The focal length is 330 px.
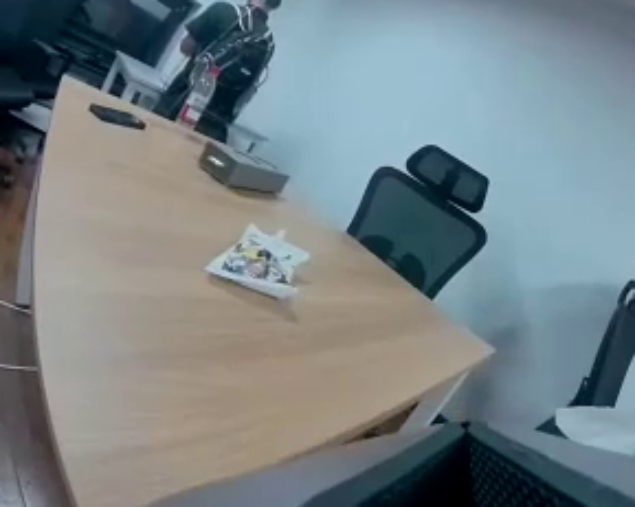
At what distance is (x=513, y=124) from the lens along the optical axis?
1.49 meters

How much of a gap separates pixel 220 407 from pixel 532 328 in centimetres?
148.0

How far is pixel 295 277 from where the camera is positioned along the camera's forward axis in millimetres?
580

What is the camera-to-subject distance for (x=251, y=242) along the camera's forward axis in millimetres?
513

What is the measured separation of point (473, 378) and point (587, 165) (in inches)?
48.44

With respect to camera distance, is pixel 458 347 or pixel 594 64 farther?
pixel 594 64

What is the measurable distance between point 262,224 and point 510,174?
1.34m

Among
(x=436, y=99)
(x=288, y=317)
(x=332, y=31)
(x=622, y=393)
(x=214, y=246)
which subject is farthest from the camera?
(x=332, y=31)

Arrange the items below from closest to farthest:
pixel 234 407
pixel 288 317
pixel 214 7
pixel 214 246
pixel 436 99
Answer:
1. pixel 234 407
2. pixel 288 317
3. pixel 214 246
4. pixel 214 7
5. pixel 436 99

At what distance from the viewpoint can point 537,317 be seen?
1277mm

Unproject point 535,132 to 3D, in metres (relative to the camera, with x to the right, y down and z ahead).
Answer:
(1.066, -0.659, 1.397)

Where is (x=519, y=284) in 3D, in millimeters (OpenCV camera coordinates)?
(934, 148, 1355)

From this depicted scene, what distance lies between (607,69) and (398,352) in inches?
73.63

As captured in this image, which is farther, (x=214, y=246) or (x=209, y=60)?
(x=209, y=60)

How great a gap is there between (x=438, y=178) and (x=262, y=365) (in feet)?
3.78

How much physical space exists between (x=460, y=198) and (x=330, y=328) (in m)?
0.98

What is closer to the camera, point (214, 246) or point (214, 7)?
point (214, 246)

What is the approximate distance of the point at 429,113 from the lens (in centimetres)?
184.3

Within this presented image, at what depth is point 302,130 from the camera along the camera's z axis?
8.274 feet

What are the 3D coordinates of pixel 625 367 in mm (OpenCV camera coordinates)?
(1151, 471, 865)

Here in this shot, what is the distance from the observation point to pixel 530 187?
1.38 meters

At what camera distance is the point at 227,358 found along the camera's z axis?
328 millimetres

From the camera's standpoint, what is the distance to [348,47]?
2432 millimetres
